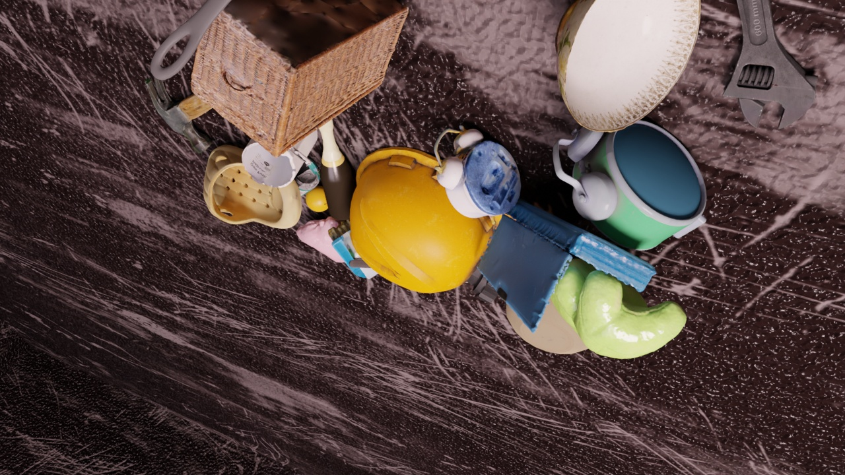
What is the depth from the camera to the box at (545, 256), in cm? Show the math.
Opposite edges: (501, 219), (643, 290)
Physical size across the view ~ 17.7 cm
Size in the image = sqrt((643 - 501)**2 + (290 - 219)**2) = 159 px
Focal length ~ 610 px
Distance from the camera = focal length * physical size / size in the image = 610 * 17.7 / 159 = 67.9 cm
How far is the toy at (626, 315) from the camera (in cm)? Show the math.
Opposite edges: (555, 286), (672, 339)
Physical size across the view ~ 15.9 cm
Size in the image = sqrt((672 - 555)**2 + (339 - 286)**2) = 128 px
Distance from the camera = focal length * physical size / size in the image = 610 * 15.9 / 128 = 75.8 cm
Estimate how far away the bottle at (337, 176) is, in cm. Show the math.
Opposite edges: (323, 124), (348, 220)
Physical size across the view ~ 13.9 cm
Size in the image = sqrt((348 - 323)**2 + (220 - 124)**2) = 99 px
Distance from the camera = focal length * physical size / size in the image = 610 * 13.9 / 99 = 85.6 cm
